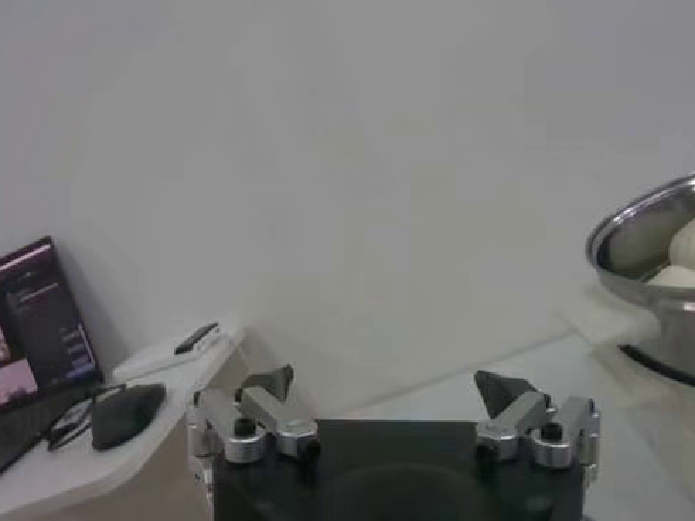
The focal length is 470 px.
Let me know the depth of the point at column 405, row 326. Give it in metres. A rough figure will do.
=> 0.72 metres or so.
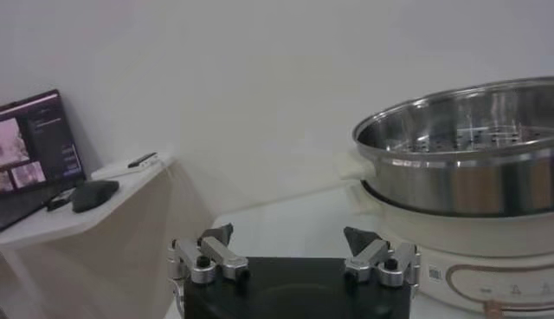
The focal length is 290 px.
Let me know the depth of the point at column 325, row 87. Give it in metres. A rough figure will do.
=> 0.69 metres or so.
